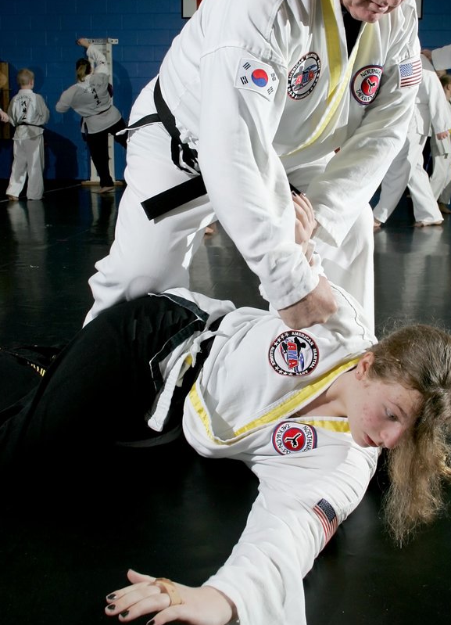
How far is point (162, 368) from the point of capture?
1612 mm

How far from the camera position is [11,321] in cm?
286

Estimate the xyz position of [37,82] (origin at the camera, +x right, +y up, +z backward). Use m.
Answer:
(-2.88, 3.53, -10.45)

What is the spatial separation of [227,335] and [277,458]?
322mm

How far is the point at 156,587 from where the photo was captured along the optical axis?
102 centimetres

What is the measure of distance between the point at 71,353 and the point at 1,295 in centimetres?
184

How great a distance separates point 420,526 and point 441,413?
1.04 ft

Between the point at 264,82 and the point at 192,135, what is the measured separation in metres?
0.44

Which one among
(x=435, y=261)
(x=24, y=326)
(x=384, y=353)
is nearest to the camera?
(x=384, y=353)

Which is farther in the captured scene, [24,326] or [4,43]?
[4,43]

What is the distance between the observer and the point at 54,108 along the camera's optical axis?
417 inches

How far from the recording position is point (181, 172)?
1.80m

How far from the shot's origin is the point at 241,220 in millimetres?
1294

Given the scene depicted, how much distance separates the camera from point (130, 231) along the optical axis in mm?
1897

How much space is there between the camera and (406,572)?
4.30 ft

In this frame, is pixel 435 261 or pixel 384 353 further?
pixel 435 261

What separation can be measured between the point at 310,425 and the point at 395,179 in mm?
4690

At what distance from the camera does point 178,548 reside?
4.48 ft

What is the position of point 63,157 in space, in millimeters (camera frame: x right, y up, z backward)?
(-2538, 2431, -10736)

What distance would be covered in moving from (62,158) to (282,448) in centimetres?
1003

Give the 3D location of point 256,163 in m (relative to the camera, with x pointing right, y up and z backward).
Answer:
(0.06, 0.29, -1.32)

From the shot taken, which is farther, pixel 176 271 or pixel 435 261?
pixel 435 261

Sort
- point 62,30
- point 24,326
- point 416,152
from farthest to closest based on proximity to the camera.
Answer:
point 62,30
point 416,152
point 24,326
